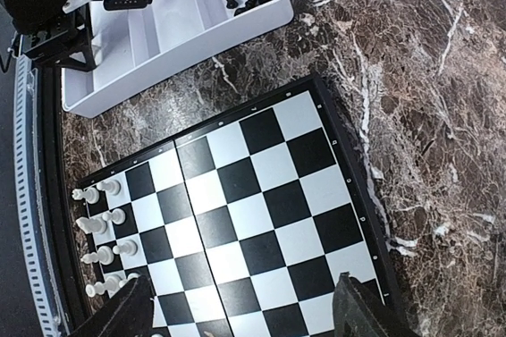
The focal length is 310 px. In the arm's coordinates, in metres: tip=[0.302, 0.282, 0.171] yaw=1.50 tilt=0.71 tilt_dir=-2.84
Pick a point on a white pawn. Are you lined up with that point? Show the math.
White pawn: at (110, 186)
Going straight down, the gripper lands at: (298, 242)
Gap right in the picture: about -0.180 m
Gap up in the picture: about 0.044 m
Picture right, in the arm's axes = (cos(yaw), sin(yaw)) = (cos(1.50), sin(1.50)) = (0.071, 0.997)
Picture up, in the arm's axes = (-sin(yaw), cos(yaw)) = (-0.997, 0.071)
Move = gap right * picture right + gap up * picture up = -0.180 * (0.071, 0.997) + 0.044 * (-0.997, 0.071) = (-0.057, -0.176) m
Goal = tip + move = (0.302, 0.282) + (-0.057, -0.176) = (0.245, 0.106) m
Distance to move = sqrt((-0.057)^2 + (-0.176)^2) = 0.185 m
Lined up (within 0.02 m)? 0.185 >= 0.02, so no
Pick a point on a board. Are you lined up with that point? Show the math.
Board: at (248, 210)
Going straight down, the gripper lands at: (298, 242)
Gap right in the picture: about -0.040 m
Gap up in the picture: about 0.025 m
Picture right, in the arm's axes = (cos(yaw), sin(yaw)) = (cos(1.50), sin(1.50)) = (0.071, 0.997)
Picture up, in the arm's axes = (-sin(yaw), cos(yaw)) = (-0.997, 0.071)
Move = gap right * picture right + gap up * picture up = -0.040 * (0.071, 0.997) + 0.025 * (-0.997, 0.071) = (-0.028, -0.038) m
Goal = tip + move = (0.302, 0.282) + (-0.028, -0.038) = (0.274, 0.244) m
Distance to move = sqrt((-0.028)^2 + (-0.038)^2) = 0.047 m
Lined up (within 0.02 m)? 0.047 >= 0.02, so no
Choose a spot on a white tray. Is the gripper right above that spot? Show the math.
White tray: at (146, 46)
Going straight down, the gripper lands at: (298, 242)
Gap right in the picture: about -0.157 m
Gap up in the picture: about 0.197 m
Picture right, in the arm's axes = (cos(yaw), sin(yaw)) = (cos(1.50), sin(1.50)) = (0.071, 0.997)
Picture up, in the arm's axes = (-sin(yaw), cos(yaw)) = (-0.997, 0.071)
Move = gap right * picture right + gap up * picture up = -0.157 * (0.071, 0.997) + 0.197 * (-0.997, 0.071) = (-0.208, -0.143) m
Goal = tip + move = (0.302, 0.282) + (-0.208, -0.143) = (0.094, 0.139) m
Distance to move = sqrt((-0.208)^2 + (-0.143)^2) = 0.252 m
Lined up (within 0.02 m)? 0.252 >= 0.02, so no
